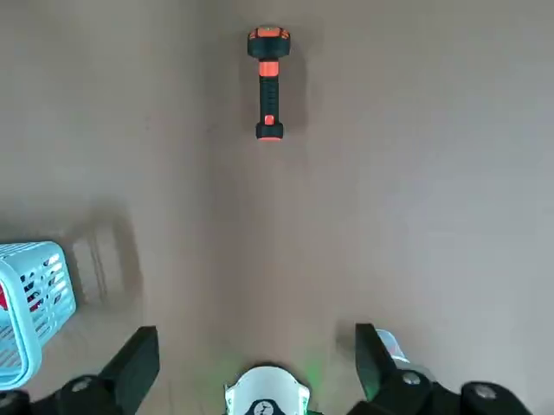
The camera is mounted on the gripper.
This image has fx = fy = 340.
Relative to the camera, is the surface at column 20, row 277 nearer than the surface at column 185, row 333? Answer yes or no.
yes

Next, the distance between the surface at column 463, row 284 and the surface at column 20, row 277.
82.6 centimeters

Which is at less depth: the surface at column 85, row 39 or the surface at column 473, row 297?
the surface at column 85, row 39

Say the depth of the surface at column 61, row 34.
58.7 centimeters

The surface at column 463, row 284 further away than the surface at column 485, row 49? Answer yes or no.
yes

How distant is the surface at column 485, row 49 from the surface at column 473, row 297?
48.7 centimeters

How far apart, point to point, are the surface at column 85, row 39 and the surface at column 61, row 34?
4.1 centimeters

